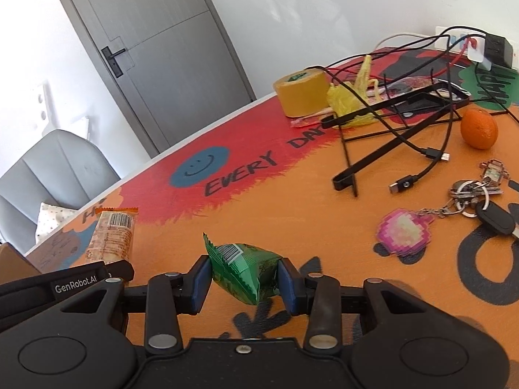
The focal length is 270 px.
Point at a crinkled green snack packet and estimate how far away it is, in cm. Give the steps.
Location: (241, 270)
Endpoints: (232, 296), (245, 244)
Span in the image = √((245 − 232)² + (296 − 244)²) = 54 px
Actual span ≈ 2.6 cm
Depth = focal length × actual span ÷ span in the image = 270 × 2.6 ÷ 54 = 13.0 cm
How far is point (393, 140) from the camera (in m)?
0.237
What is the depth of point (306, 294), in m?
0.092
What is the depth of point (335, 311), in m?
0.071
